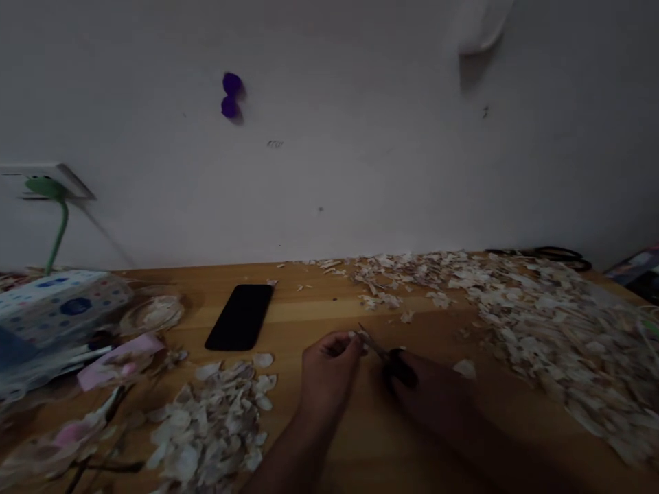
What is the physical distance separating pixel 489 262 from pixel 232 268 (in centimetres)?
63.2

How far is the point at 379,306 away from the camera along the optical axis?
0.432 m

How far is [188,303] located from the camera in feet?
1.456

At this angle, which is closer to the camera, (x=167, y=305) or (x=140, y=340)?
(x=140, y=340)

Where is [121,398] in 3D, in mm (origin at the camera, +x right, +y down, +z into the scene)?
(-297, 286, 312)

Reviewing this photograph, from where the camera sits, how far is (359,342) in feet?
0.965

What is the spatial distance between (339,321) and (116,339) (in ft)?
1.319

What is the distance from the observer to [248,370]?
335mm

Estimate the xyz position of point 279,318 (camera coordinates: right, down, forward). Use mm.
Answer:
(-96, 181, 420)

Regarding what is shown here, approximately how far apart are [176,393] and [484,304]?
1.820ft

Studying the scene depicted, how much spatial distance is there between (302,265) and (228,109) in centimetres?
39.8

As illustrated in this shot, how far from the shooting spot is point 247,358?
13.78 inches

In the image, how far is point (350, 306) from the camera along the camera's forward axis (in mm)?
437

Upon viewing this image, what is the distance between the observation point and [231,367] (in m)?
0.339

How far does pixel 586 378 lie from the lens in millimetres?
319

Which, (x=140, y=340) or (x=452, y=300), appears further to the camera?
(x=452, y=300)

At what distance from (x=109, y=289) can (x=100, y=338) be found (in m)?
0.103

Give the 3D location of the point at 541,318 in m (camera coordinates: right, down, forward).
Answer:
(0.394, 0.176, 0.404)

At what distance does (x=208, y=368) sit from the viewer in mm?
336

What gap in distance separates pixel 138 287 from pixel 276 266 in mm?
279
